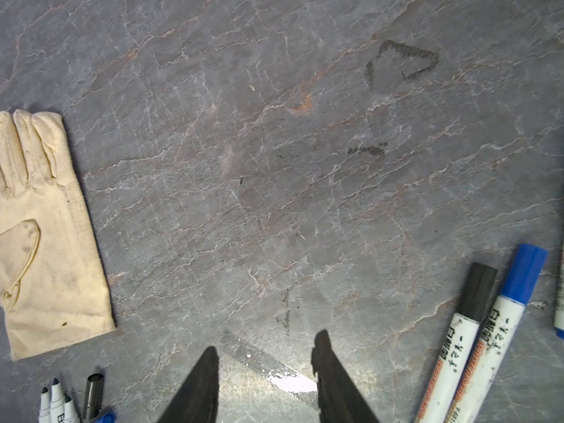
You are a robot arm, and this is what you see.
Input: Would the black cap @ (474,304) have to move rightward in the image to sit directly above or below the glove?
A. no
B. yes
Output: A
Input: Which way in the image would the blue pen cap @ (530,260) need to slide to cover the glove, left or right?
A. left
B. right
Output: A
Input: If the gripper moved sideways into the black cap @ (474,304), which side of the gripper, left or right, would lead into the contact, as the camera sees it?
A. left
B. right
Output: B
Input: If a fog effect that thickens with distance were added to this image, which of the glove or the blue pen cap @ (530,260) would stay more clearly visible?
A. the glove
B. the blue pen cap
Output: B
